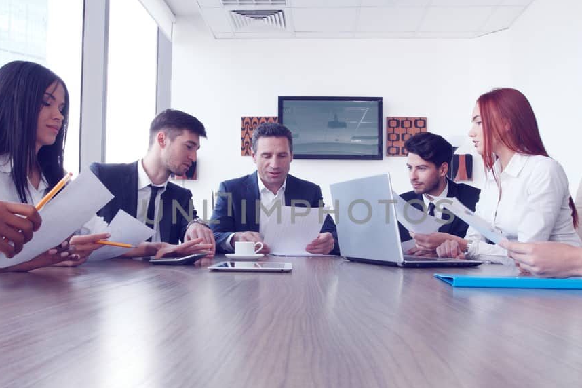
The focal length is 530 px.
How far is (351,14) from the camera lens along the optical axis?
16.4 feet

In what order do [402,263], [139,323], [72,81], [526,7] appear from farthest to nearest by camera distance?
[526,7] → [72,81] → [402,263] → [139,323]

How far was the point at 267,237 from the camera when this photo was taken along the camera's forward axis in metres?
2.05

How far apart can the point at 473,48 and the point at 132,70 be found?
11.2 feet

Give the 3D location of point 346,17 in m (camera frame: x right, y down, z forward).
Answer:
(0.53, -1.66, 5.07)

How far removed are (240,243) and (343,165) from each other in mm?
3988

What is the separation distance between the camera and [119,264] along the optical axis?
1431 millimetres

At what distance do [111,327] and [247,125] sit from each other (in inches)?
200

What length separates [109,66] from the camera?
381 cm

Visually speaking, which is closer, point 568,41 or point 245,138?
point 568,41

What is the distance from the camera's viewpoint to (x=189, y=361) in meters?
0.39

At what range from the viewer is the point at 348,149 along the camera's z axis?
552 centimetres

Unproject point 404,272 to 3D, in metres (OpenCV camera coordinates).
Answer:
(0.28, 0.19, 1.29)

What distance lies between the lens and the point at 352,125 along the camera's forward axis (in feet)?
18.2

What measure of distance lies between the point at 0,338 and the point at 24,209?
1.70 ft

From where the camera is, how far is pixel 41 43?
2971 millimetres

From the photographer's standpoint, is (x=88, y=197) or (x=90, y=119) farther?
(x=90, y=119)

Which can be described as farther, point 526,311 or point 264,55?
point 264,55

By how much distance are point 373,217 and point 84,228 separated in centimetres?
108

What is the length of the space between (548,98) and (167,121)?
3288 millimetres

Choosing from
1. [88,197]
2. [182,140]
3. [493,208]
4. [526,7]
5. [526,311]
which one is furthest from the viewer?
[526,7]

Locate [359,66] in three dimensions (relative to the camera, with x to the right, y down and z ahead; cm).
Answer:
(73, -134, 563)

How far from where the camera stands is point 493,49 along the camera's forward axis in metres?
5.43
